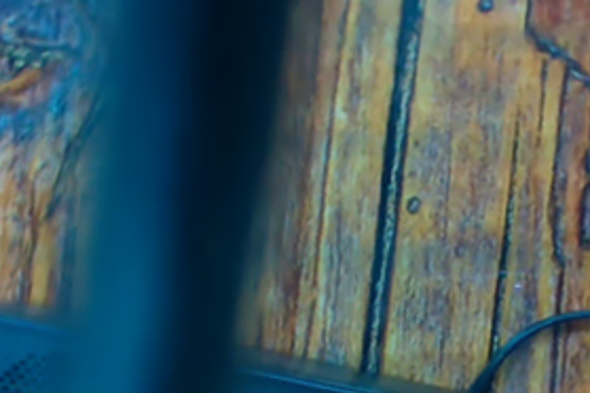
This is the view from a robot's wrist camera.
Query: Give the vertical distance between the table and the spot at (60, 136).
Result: about 0 mm
